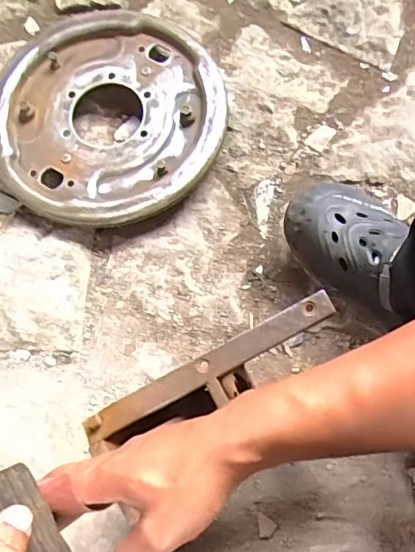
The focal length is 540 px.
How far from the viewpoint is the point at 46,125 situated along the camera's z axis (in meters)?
0.712

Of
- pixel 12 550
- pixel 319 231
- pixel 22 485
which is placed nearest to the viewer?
pixel 12 550

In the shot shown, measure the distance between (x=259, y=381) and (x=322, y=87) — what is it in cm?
40.2

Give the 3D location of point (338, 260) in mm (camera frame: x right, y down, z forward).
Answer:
(142, -16, 573)

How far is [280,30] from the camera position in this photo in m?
0.760

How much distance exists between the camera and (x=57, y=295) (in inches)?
25.73

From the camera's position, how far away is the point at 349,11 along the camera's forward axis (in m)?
0.733

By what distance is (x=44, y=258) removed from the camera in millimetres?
667

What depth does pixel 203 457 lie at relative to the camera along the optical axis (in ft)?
1.013

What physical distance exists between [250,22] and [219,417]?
629 millimetres

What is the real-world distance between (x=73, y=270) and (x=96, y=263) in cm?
2.9

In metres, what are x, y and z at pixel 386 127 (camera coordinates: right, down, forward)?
(0.229, -0.189, 0.680)

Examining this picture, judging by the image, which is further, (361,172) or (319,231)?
(361,172)

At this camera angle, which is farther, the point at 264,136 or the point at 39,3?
the point at 39,3

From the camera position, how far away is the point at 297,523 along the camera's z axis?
1.819 ft

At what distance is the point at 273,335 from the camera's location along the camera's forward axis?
47.5 centimetres

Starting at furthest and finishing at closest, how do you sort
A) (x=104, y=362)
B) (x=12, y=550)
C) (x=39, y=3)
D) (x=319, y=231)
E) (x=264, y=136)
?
1. (x=39, y=3)
2. (x=264, y=136)
3. (x=104, y=362)
4. (x=319, y=231)
5. (x=12, y=550)

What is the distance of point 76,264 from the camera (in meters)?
0.672

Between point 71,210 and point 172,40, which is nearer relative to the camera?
point 71,210

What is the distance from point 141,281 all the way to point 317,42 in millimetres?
406

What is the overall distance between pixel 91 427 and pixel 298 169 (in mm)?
410

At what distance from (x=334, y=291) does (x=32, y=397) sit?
14.65 inches

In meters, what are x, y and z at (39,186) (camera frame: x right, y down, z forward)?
(-0.204, -0.109, 0.687)
